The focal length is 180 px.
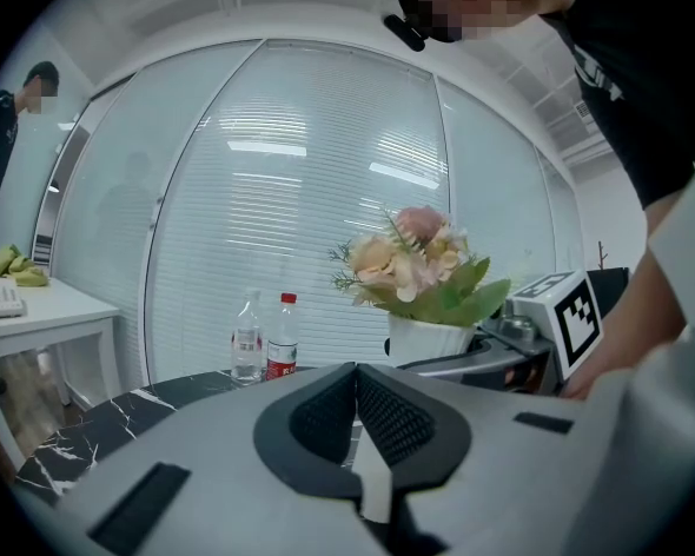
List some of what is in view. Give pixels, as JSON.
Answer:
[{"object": "flowers", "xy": [419, 263]}]

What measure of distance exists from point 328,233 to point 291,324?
1.053 ft

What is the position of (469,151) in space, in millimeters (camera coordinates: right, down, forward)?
(632, -667, 694)

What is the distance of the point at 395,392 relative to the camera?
70mm

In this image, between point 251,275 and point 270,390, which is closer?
point 270,390

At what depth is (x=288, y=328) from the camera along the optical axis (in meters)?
0.363

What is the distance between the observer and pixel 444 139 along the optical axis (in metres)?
0.671

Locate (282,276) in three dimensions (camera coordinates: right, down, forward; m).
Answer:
(-0.205, -0.005, 0.541)

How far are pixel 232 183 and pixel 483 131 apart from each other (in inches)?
54.93

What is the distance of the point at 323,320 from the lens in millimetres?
561

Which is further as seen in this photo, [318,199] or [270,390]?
[318,199]

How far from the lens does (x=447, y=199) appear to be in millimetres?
651

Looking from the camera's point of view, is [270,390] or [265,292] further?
[265,292]

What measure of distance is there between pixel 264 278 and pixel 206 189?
398mm

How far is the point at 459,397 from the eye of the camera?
2.36 inches

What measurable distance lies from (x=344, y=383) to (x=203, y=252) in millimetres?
644

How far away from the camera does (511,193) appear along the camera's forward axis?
0.704 m

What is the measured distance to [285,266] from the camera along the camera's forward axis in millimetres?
544
